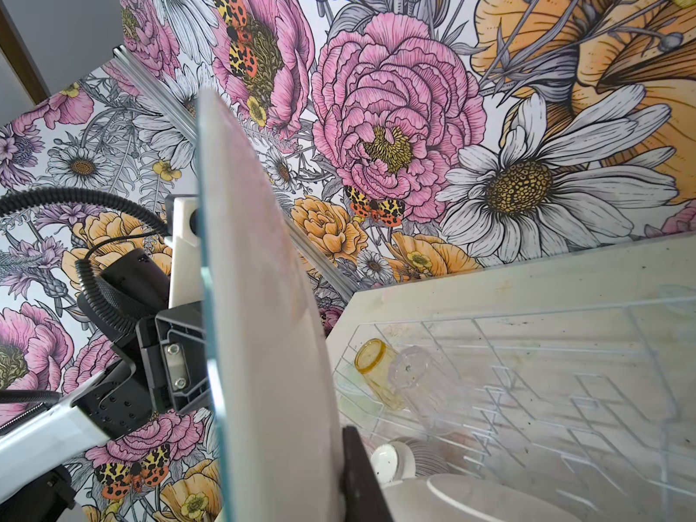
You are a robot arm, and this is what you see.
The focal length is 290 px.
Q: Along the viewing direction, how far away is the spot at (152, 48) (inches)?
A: 28.6 in
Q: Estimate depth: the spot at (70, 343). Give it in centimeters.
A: 62.1 cm
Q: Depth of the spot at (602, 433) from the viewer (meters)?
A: 0.314 m
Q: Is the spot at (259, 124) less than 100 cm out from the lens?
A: yep
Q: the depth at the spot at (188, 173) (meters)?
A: 0.833 m
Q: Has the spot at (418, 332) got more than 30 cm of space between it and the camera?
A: yep
